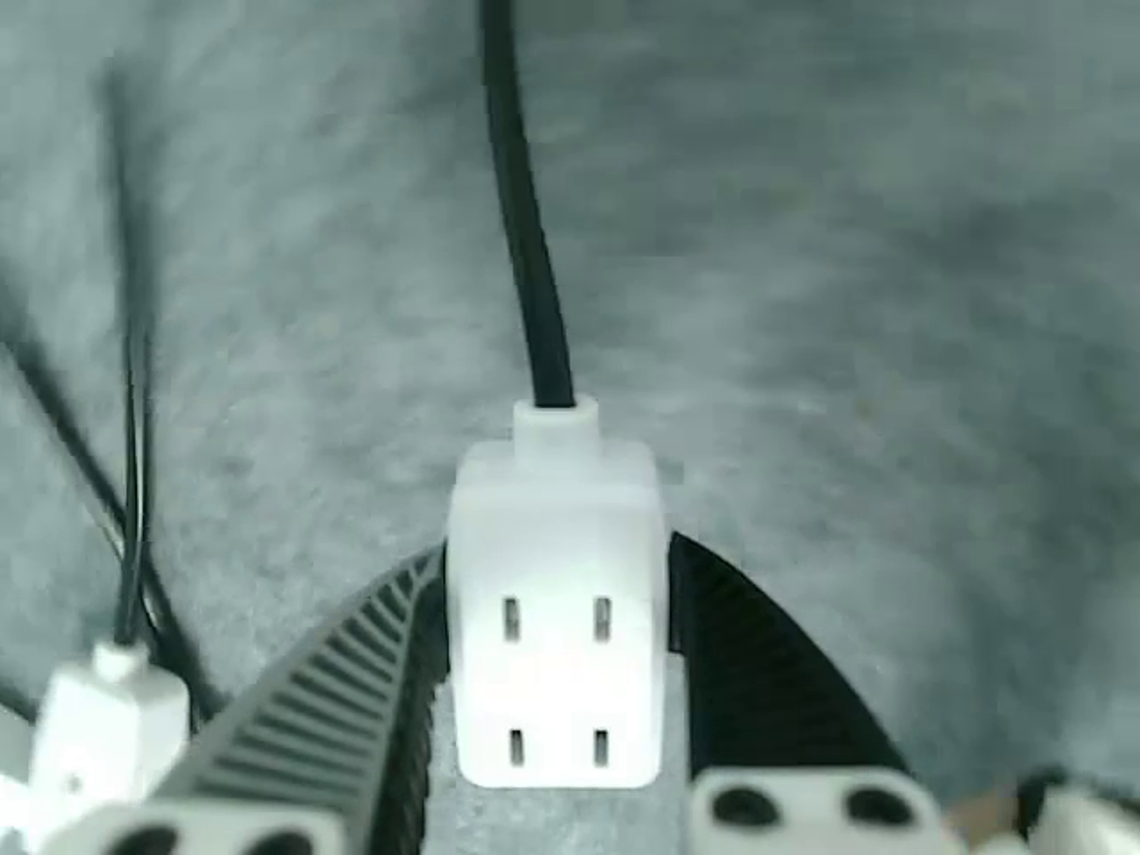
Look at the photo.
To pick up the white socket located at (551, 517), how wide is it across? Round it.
3 centimetres
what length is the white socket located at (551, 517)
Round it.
6 centimetres
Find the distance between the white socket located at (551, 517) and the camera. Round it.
11 centimetres
